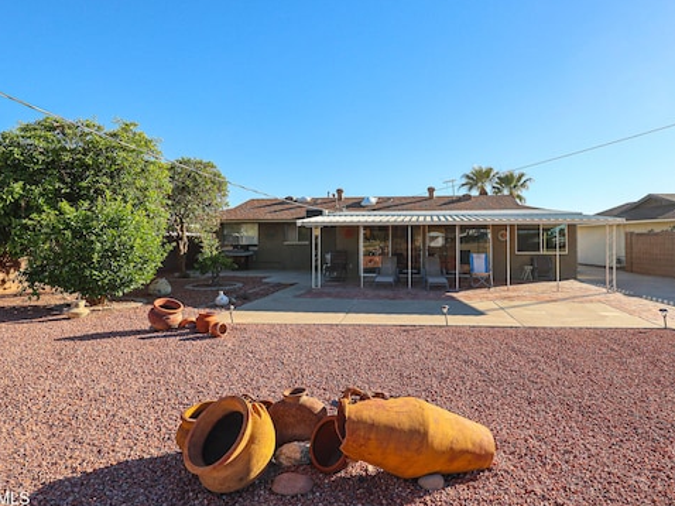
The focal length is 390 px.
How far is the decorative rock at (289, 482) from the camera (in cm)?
251.4
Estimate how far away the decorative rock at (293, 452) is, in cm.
279.3
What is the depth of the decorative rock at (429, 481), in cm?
254.9
